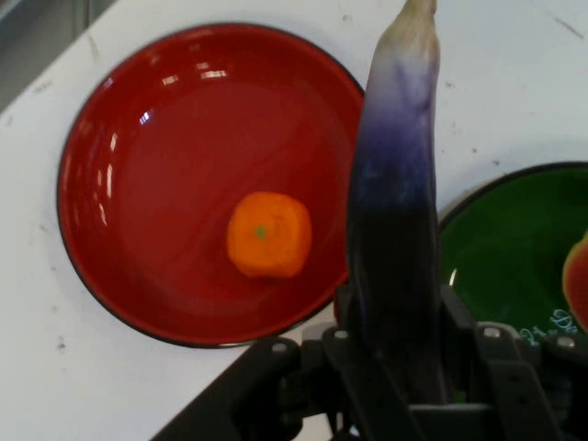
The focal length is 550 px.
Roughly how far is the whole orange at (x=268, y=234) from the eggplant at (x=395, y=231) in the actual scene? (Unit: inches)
9.0in

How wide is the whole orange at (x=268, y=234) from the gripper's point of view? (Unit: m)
0.059m

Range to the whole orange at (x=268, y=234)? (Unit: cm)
37.5cm

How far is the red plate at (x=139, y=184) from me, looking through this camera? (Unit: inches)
17.4in

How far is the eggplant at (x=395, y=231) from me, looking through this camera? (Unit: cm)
15.0cm

